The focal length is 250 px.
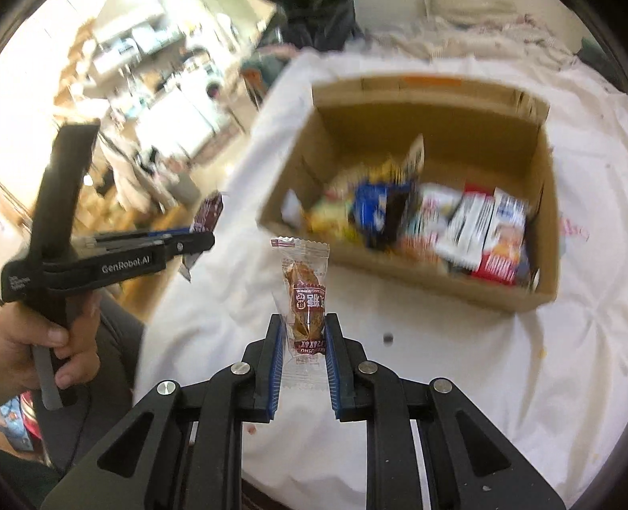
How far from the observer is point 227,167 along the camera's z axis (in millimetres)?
1760

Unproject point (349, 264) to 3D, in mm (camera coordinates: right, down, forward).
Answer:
(40, 11, 280)

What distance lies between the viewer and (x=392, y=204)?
0.229 meters

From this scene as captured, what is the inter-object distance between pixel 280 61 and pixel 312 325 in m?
0.684

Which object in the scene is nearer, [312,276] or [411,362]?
[312,276]

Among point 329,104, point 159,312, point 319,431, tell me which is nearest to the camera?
point 319,431

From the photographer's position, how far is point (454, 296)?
0.703ft

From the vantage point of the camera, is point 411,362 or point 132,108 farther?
point 132,108

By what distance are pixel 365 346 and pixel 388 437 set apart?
19.0 centimetres

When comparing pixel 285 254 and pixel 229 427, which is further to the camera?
pixel 285 254

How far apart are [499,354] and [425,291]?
10.3cm

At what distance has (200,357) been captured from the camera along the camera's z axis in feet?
0.893

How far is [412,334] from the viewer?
0.712 feet

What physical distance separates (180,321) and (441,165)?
1.417 feet

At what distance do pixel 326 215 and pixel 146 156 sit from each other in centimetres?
237.8

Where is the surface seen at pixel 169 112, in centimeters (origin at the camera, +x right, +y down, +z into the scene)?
(-148.0, -149.5, 192.4)

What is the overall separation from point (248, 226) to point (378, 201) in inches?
9.41

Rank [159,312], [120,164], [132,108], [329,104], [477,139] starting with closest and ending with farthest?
[477,139]
[329,104]
[159,312]
[120,164]
[132,108]

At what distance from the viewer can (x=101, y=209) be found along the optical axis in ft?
4.460

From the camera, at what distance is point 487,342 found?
178mm

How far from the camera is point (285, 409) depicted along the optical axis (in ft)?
0.702

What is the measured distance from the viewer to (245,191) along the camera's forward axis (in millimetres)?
460

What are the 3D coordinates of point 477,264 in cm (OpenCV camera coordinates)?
(13.2, 0.7, 16.7)
